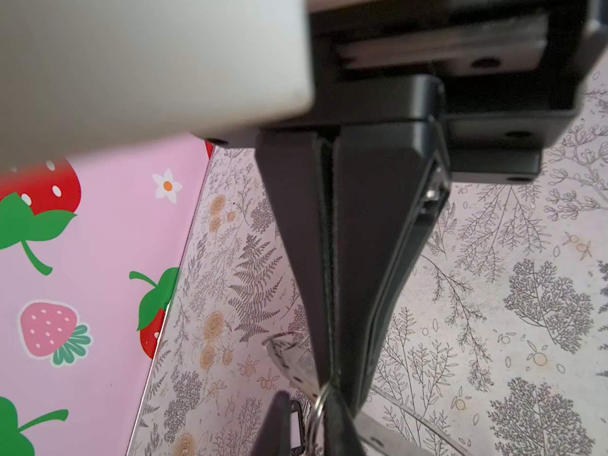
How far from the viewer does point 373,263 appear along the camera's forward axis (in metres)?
0.080

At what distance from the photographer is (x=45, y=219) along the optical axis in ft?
1.532

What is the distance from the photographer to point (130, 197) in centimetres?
57.1

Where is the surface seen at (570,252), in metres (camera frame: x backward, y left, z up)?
(-0.277, -0.229, -0.019)

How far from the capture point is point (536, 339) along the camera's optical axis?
0.873 ft

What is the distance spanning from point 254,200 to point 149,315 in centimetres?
25.6

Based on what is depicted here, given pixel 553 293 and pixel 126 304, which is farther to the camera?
pixel 126 304

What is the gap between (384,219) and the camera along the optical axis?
0.075m

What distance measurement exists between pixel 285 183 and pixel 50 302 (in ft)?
1.693

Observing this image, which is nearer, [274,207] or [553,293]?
[274,207]

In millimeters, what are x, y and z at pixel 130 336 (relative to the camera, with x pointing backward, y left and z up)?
(-535, 278, -162)

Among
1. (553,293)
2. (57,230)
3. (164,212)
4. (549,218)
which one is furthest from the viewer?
(164,212)

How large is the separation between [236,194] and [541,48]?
0.551 m

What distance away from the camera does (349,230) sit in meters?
0.080

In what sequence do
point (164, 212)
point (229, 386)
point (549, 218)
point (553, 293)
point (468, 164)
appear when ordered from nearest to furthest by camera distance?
1. point (468, 164)
2. point (553, 293)
3. point (549, 218)
4. point (229, 386)
5. point (164, 212)

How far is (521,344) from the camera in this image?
271 mm

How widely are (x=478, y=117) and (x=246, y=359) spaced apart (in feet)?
1.330

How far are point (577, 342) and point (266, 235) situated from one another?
14.67 inches

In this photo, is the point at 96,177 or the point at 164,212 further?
the point at 164,212

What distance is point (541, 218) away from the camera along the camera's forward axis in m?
0.299

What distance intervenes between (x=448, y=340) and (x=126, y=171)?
553mm

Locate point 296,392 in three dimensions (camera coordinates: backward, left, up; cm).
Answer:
(-36.9, 0.8, -17.1)

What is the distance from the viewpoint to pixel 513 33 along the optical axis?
6.3cm
